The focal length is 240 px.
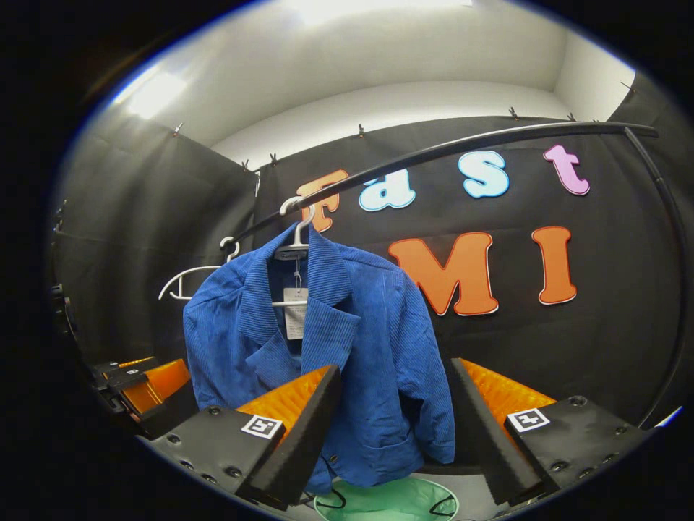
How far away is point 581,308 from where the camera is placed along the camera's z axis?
50.0 centimetres

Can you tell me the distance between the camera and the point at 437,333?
74.1 cm

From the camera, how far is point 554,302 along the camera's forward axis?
56.2 centimetres

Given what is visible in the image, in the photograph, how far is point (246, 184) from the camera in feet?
4.08

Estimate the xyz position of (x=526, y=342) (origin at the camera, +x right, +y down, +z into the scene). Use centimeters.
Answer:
(62.1, 33.6, 58.7)

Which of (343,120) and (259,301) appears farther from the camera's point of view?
(343,120)

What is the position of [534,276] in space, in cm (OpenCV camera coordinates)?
(65.4, 6.0, 61.6)

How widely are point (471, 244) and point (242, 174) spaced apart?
1309 millimetres

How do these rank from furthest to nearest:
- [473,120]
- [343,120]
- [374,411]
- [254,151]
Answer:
[254,151] → [343,120] → [473,120] → [374,411]

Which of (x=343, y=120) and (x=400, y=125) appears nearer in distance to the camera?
(x=400, y=125)

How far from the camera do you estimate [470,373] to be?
4.34 inches

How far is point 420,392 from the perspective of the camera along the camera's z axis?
0.30 metres

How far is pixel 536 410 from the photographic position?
0.05 m

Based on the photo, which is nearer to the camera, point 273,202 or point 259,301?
point 259,301

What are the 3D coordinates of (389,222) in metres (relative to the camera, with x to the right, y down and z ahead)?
(0.165, -0.173, 0.896)

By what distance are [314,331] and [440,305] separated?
584mm

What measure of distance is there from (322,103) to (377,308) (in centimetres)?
233.2

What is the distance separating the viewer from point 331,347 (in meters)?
0.31

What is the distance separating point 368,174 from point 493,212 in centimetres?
67.1

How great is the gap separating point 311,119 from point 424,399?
7.471 feet

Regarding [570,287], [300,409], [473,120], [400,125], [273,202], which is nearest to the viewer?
[300,409]

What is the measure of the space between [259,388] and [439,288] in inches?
26.55

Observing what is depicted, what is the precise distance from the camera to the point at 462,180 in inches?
31.43
